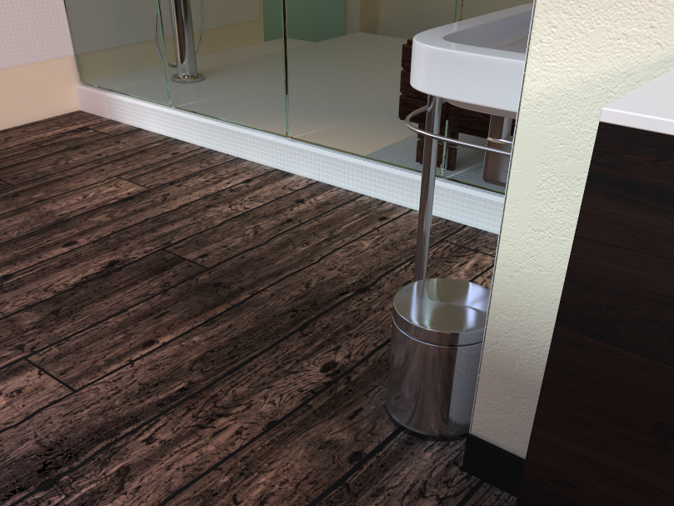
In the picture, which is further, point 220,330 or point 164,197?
point 164,197

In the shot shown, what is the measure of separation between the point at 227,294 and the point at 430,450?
0.79 metres

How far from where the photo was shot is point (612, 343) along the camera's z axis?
68 centimetres

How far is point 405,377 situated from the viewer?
1.47 metres

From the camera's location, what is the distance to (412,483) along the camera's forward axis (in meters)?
1.41

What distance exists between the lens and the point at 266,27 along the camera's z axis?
2706 mm

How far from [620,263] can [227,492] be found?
99 centimetres

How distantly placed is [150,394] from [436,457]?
2.14 feet

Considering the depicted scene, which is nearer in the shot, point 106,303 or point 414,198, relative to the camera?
point 106,303

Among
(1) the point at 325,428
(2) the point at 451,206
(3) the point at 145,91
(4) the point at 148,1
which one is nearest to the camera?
(1) the point at 325,428

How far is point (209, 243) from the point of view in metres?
2.32

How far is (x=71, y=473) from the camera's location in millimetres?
1428

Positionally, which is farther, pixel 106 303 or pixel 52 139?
pixel 52 139

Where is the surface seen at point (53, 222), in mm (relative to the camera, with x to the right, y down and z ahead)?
(-947, -100, 2461)

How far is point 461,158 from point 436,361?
1.13 m

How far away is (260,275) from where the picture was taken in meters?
2.14

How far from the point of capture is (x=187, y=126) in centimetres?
317

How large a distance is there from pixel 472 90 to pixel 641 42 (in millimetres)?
375

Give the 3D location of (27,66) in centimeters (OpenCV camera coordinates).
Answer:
(-141, -85, 338)

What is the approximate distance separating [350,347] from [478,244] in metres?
0.70

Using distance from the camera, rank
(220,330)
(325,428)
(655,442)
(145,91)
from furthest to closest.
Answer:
(145,91)
(220,330)
(325,428)
(655,442)

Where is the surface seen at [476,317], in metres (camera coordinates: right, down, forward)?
(0.27, 0.12, 1.41)

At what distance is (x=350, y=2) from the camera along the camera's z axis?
2.44 meters
